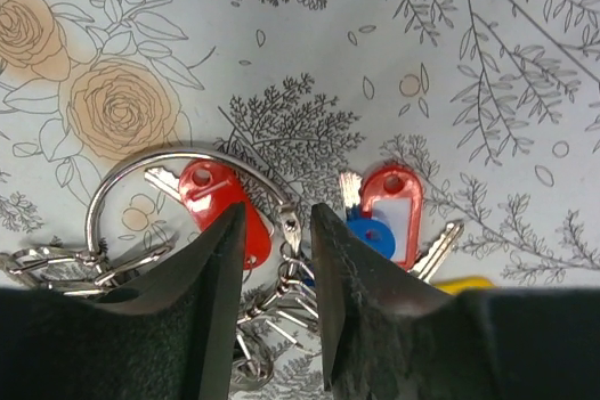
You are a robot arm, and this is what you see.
If this photo were mirrored horizontally, on which side of the red tag at (391, 206) would the gripper appear, left or right?
right
Say someone nudges the red tag at (391, 206) straight away from the middle of the picture. Would it slide left or right?
right
